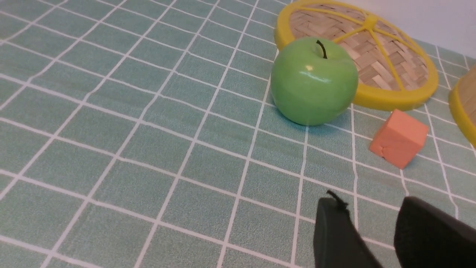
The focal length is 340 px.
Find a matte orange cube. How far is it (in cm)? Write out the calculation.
Location: (397, 143)
Edge pixels: (387, 160), (413, 118)
Size in the image = √((413 − 387)² + (160 − 118)²) = 49 px
Physical size ≈ 4.7 cm
Depth = focal length × physical size / size in the image = 340 × 4.7 / 49 = 32.6 cm
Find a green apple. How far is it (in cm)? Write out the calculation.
Location: (314, 73)
Edge pixels: (271, 74), (356, 90)
Size in the image = √((356 − 271)² + (90 − 74)²) = 86 px
Physical size ≈ 7.7 cm
Depth = focal length × physical size / size in the image = 340 × 7.7 / 86 = 30.4 cm
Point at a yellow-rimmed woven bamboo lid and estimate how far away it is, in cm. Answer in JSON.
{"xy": [395, 67], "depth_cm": 40.3}
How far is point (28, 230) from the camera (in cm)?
20.2
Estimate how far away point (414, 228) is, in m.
0.106
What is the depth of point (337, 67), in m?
0.288
